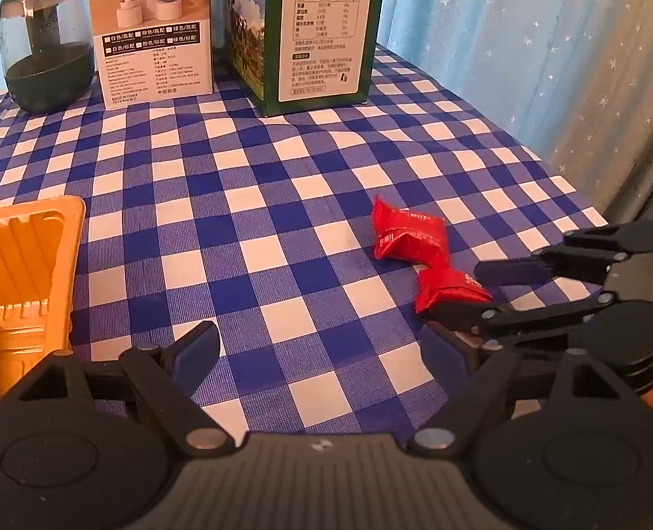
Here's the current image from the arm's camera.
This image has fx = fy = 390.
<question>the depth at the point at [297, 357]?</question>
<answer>About 8.7 inches.</answer>
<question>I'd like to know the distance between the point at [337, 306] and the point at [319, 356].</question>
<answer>The distance is about 1.5 inches.</answer>
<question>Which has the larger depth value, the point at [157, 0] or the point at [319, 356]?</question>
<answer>I'd go with the point at [157, 0].</answer>
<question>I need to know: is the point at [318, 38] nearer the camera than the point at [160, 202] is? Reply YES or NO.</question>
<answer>NO</answer>
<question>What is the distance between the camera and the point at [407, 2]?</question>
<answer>24.0 inches, roughly.</answer>
